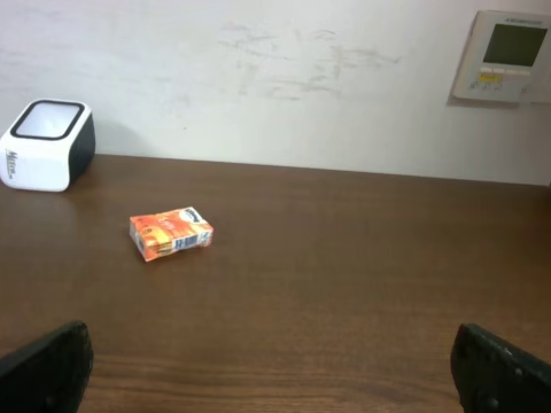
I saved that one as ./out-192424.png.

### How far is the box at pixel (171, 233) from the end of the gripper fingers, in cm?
30.9 cm

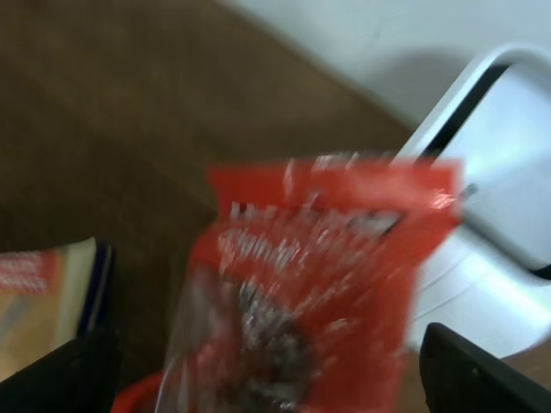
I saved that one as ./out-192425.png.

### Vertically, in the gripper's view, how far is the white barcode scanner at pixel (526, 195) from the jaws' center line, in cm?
1.1 cm up

